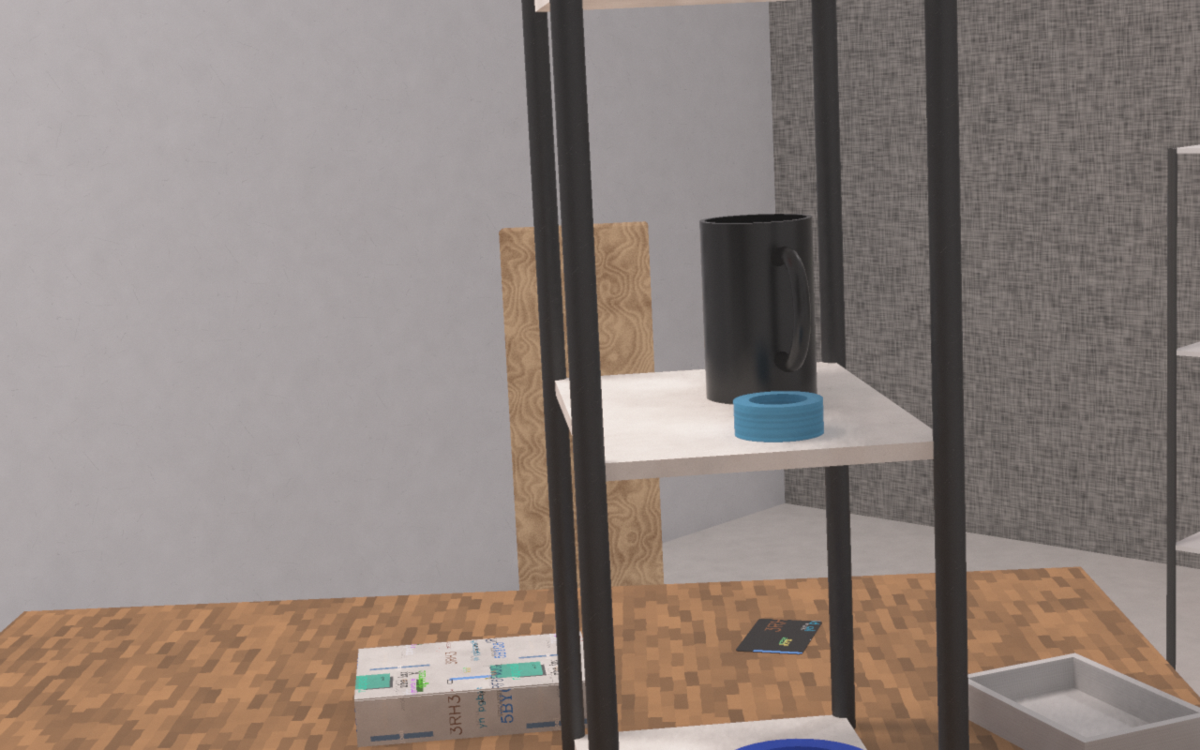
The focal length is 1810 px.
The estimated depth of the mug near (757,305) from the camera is 106cm.
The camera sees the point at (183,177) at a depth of 397cm.
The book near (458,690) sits 127cm from the camera.
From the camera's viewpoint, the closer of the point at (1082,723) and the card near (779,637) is the point at (1082,723).
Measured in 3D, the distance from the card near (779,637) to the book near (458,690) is 31cm.
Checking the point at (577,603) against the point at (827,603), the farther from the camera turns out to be the point at (827,603).
